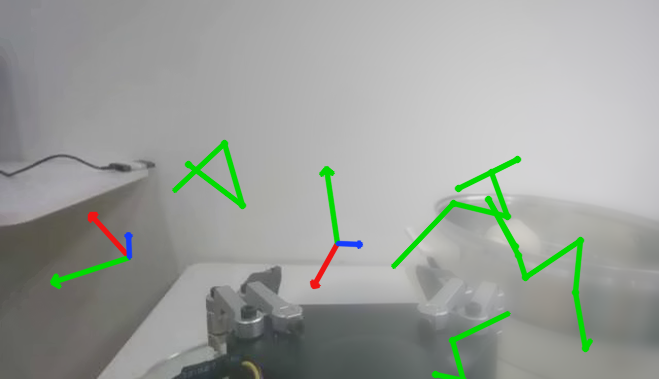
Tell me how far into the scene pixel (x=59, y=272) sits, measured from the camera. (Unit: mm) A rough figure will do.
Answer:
755 mm.
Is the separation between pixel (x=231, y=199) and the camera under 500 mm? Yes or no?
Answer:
No.
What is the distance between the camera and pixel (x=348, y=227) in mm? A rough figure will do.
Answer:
762 mm.
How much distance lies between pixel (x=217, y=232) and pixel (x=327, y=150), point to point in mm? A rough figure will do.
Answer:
305 mm.
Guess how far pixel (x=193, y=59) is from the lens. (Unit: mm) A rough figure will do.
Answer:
663 mm.
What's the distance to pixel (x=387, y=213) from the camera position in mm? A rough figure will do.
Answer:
758 mm.
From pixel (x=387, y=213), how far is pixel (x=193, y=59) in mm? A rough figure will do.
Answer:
514 mm.
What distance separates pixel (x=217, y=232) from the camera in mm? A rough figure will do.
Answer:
754 mm.
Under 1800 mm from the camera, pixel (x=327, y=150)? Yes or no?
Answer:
Yes.
